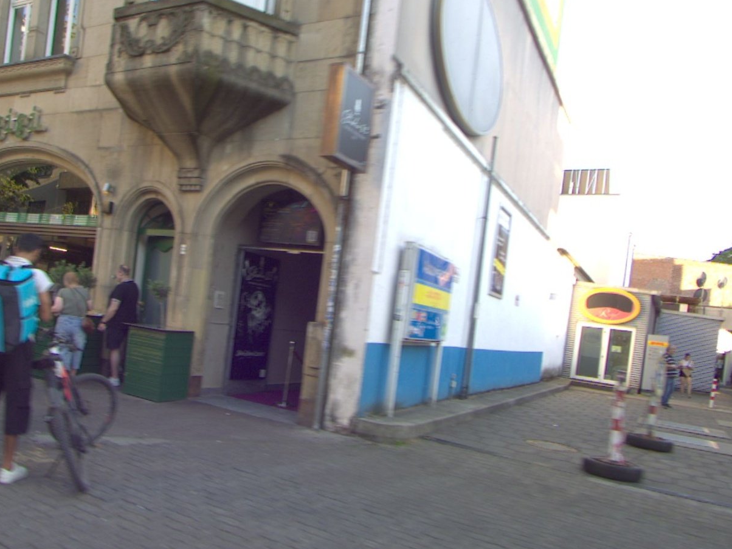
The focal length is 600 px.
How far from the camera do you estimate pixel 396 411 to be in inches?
332

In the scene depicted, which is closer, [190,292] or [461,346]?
[190,292]

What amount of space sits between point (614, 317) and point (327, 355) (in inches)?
715

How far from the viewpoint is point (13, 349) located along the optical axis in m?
3.91

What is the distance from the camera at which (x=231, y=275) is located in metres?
9.36

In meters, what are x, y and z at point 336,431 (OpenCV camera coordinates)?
(-0.37, 1.91, 7.47)

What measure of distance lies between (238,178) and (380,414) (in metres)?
3.79

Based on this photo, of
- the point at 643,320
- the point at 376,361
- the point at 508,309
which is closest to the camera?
the point at 376,361

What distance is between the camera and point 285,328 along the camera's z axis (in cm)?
1092

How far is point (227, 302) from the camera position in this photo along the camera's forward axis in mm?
9315

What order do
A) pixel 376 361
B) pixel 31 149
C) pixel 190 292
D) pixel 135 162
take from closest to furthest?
pixel 376 361 < pixel 190 292 < pixel 135 162 < pixel 31 149

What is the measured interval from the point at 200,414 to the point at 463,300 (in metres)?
5.29

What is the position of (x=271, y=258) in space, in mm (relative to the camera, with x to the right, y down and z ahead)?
(-1617, -254, 10106)

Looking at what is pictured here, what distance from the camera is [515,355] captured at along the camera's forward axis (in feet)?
50.0

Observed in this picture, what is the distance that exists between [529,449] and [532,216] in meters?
8.41

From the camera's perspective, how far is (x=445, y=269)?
9.14m

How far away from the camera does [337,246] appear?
25.1 ft

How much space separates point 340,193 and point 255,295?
271 centimetres

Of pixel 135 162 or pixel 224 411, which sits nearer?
pixel 224 411

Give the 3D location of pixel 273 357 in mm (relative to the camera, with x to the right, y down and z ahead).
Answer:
(-1657, 1422, 10600)

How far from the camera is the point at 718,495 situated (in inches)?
262

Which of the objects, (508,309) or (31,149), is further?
(508,309)

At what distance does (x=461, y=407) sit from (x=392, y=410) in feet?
8.98
